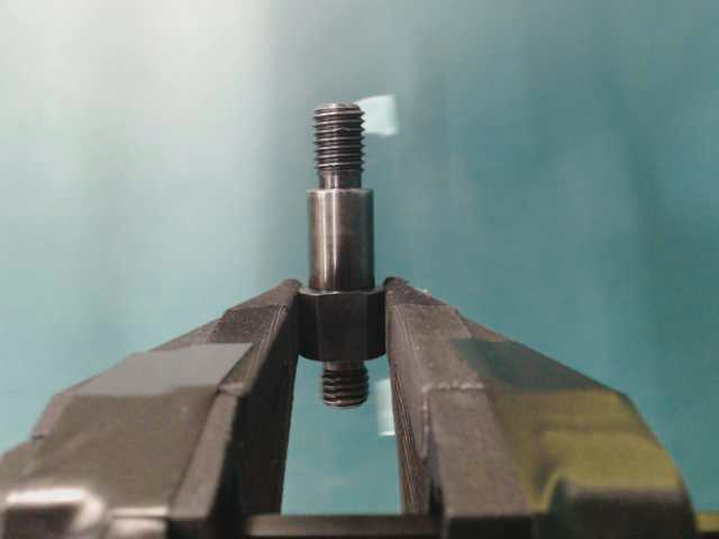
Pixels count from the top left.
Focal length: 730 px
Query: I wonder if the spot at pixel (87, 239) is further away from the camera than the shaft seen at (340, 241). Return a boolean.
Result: true
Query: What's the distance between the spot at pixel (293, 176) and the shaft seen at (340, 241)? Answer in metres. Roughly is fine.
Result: 0.09
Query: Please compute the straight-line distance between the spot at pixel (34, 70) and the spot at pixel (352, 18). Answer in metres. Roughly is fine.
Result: 0.11
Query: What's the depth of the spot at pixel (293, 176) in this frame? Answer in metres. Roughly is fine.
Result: 0.23
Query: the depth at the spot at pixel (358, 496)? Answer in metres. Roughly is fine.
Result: 0.21
